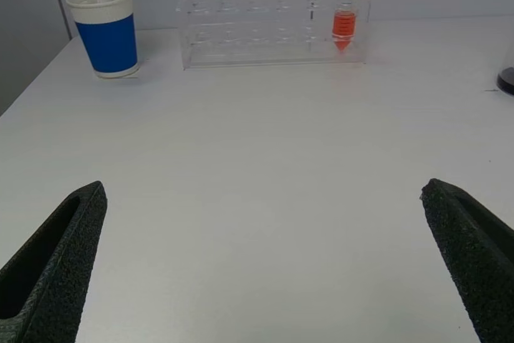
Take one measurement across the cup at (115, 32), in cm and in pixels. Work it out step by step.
True size ~ 6.5 cm
Edges: (80, 35), (134, 31)
Apparent size = sqrt((134 - 80)**2 + (35 - 31)**2) = 54 px
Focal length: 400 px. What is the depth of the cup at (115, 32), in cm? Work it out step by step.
Distance = focal length * true size / apparent size = 400 * 6.5 / 54 = 48.1 cm
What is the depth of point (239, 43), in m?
0.541
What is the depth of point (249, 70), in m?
0.524
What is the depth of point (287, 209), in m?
0.320
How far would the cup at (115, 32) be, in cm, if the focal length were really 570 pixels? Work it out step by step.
Distance = focal length * true size / apparent size = 570 * 6.5 / 54 = 68.6 cm
